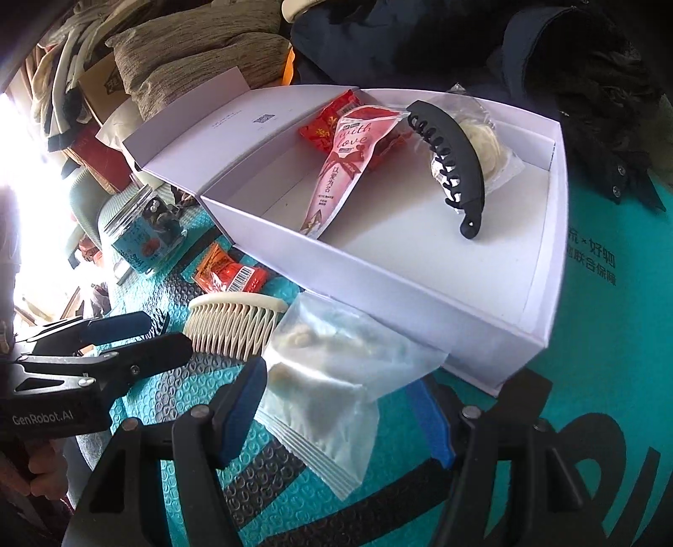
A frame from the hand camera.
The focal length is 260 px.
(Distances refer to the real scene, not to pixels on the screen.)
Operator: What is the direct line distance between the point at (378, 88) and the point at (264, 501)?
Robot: 37.0 centimetres
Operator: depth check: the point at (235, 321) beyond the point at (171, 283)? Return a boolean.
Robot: false
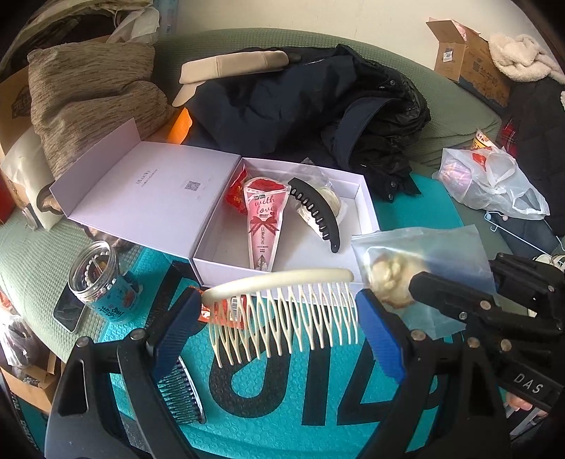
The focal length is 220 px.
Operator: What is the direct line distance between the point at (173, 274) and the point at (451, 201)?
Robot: 63.5 centimetres
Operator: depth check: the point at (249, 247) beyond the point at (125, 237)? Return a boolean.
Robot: true
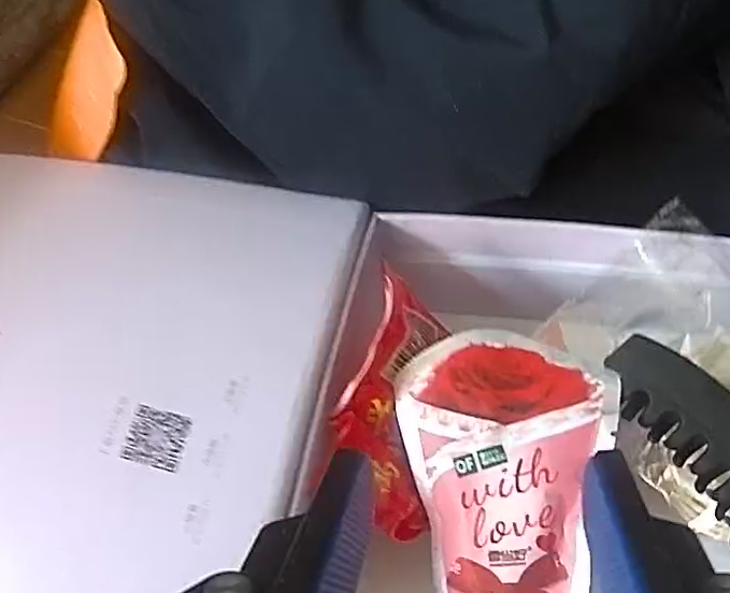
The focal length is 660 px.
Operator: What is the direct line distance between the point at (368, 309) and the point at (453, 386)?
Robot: 4.4 centimetres
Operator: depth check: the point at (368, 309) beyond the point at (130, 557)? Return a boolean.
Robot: true
